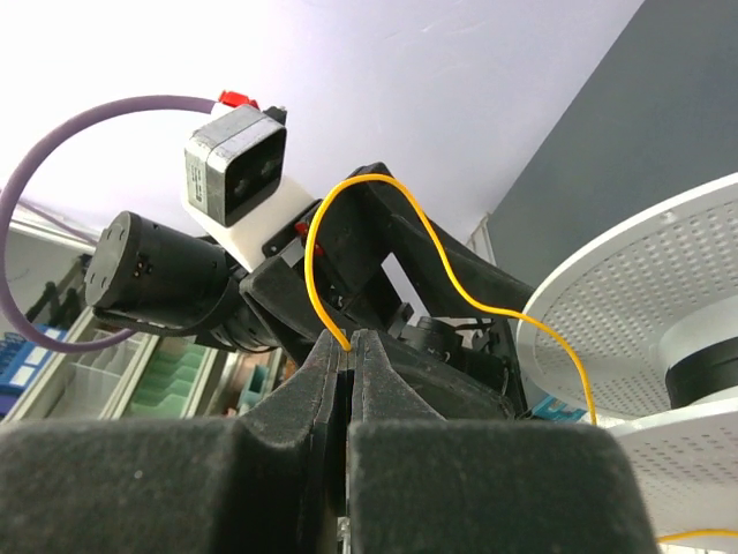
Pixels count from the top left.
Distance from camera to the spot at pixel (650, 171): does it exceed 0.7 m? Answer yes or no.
No

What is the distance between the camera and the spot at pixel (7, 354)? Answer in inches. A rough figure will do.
82 in

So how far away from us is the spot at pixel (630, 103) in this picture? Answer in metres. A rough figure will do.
0.40 m

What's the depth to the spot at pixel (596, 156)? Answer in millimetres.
427 mm

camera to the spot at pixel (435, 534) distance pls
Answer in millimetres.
29 mm

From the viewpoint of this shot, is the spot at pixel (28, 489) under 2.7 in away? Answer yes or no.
Yes

